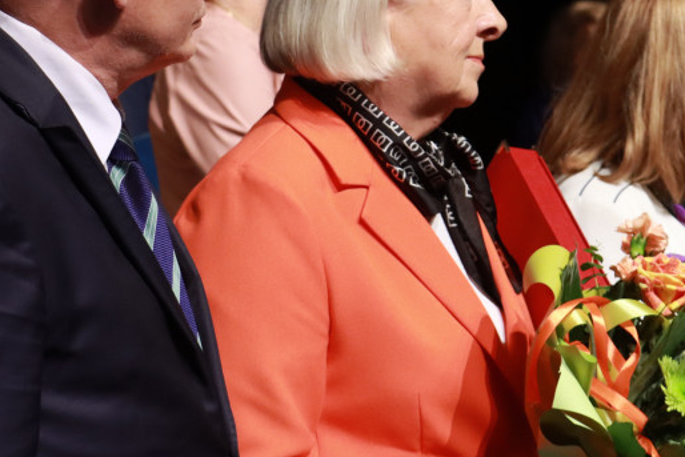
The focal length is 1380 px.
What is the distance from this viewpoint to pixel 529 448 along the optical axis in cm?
174

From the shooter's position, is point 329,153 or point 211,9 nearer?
point 329,153

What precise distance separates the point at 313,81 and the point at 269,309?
36 cm

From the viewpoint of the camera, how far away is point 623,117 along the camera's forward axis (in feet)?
7.17

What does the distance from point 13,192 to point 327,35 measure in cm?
61

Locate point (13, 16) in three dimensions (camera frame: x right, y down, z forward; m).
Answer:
(-0.31, -0.20, 1.34)

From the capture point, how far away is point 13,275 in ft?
3.77

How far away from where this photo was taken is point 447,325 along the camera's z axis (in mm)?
1647

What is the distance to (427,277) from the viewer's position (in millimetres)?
1654

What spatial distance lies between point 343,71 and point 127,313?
567 mm

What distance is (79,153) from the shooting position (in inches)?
49.2

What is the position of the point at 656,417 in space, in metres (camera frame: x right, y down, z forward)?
(0.35, 0.21, 1.51)

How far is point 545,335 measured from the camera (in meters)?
1.52

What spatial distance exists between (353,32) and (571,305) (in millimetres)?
436

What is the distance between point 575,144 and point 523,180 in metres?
0.38

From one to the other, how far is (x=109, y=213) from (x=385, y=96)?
586 mm

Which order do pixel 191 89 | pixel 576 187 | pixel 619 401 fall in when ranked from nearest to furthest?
1. pixel 619 401
2. pixel 576 187
3. pixel 191 89

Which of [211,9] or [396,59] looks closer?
[396,59]

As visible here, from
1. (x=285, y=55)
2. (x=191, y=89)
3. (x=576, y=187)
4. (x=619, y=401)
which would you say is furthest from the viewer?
(x=191, y=89)

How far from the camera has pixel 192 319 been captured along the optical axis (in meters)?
1.38

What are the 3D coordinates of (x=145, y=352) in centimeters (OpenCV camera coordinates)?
(-17, 11, 124)

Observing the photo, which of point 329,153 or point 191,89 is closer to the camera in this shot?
point 329,153

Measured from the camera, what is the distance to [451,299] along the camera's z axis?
166cm
